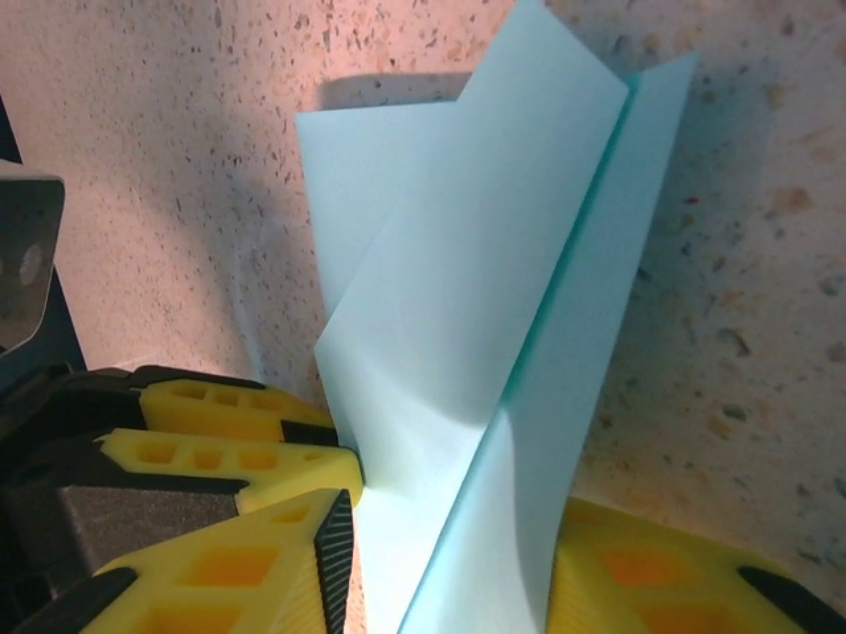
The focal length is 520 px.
Question: The light blue paper plane at [421, 342] relative to the end effector axis, up/down, as seen from the wrist camera?
Answer: up by 19mm

Question: How far does the hand have to reach forward to get level with the light blue paper plane at [421, 342]?
Answer: 29mm

